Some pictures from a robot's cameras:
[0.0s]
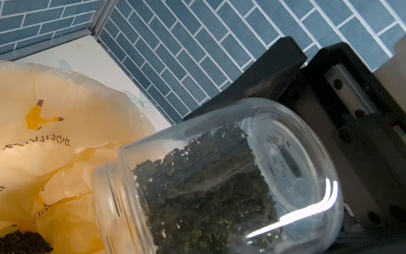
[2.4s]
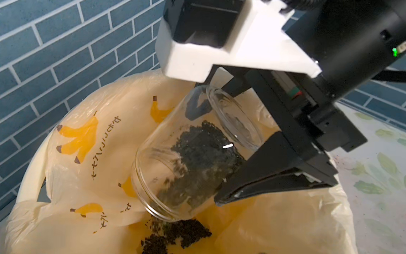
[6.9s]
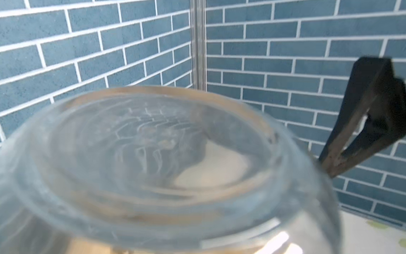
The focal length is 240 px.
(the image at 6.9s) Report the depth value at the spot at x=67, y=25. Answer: 37.2 cm
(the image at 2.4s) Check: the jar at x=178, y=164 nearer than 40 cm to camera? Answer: Yes
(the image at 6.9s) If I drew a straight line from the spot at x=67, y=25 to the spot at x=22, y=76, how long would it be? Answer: 11.5 cm
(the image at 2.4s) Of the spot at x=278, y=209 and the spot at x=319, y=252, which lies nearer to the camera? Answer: The spot at x=319, y=252
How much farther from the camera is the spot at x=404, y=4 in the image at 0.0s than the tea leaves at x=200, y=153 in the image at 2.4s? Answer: 39.8 cm
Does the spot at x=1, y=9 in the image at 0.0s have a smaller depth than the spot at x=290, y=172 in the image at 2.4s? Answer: No
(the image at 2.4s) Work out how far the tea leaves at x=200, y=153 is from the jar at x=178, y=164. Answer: 2.1 cm
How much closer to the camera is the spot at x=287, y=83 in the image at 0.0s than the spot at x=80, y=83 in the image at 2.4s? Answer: 31.4 cm
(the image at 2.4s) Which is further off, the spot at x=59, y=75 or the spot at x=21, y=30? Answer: The spot at x=59, y=75
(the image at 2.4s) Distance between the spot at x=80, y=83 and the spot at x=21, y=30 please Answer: 16.3 cm
